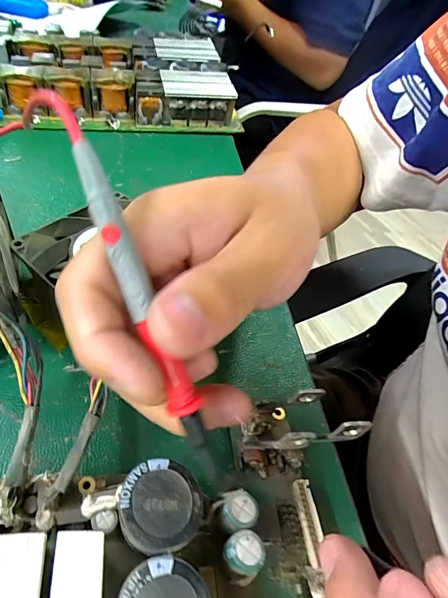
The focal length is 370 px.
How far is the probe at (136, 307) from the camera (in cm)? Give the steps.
Opposite edges: (67, 119), (215, 484)
Actual span ≈ 12.1 cm
Apparent span = sqrt((215 - 67)^2 + (484 - 119)^2) = 394 px
Depth = focal length * actual span / apparent span = 370 * 12.1 / 394 = 11.4 cm
